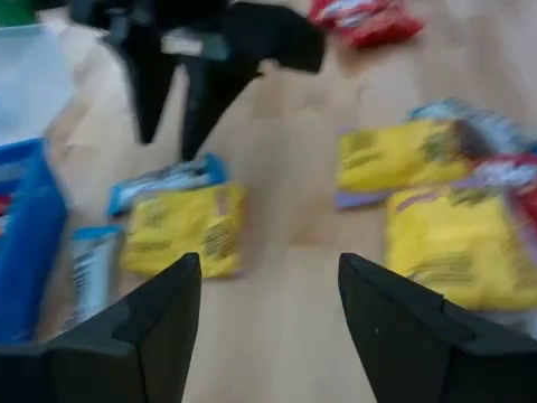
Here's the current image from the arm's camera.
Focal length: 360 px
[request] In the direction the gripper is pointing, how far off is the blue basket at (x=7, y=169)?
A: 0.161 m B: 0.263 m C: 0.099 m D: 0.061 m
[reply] A
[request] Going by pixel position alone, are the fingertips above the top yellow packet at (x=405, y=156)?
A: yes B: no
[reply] B
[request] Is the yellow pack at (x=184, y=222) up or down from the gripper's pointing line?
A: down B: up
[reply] A
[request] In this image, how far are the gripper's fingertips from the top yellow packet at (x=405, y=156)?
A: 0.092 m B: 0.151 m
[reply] B
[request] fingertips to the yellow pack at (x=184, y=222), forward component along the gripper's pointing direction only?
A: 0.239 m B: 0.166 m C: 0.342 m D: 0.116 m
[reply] D
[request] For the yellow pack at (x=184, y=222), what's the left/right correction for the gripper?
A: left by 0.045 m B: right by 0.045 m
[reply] A
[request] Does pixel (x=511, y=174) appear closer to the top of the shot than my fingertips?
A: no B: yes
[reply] B
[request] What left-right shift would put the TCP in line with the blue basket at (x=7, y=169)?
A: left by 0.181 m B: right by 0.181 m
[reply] A
